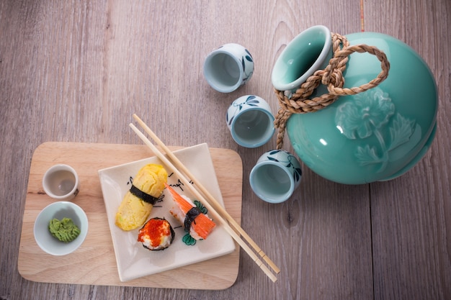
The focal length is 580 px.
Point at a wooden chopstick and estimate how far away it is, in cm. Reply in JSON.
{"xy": [207, 194], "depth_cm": 62.9}
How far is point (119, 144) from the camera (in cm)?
65.4
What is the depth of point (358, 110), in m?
0.494
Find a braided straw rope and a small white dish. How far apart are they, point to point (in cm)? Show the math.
Braided straw rope: pixel (328, 80), depth ≈ 48.5 cm
Small white dish: pixel (178, 249), depth ≈ 62.6 cm
Offset in the image plane ≈ 21.5 cm
Depth offset = 62.6 - 48.5 = 14.1 cm
Straight-line distance = sqrt(offset in the image plane^2 + depth offset^2) = sqrt(21.5^2 + 14.1^2) = 25.7 cm
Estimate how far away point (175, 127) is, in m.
0.665
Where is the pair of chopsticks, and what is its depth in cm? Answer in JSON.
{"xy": [206, 199], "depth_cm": 63.4}
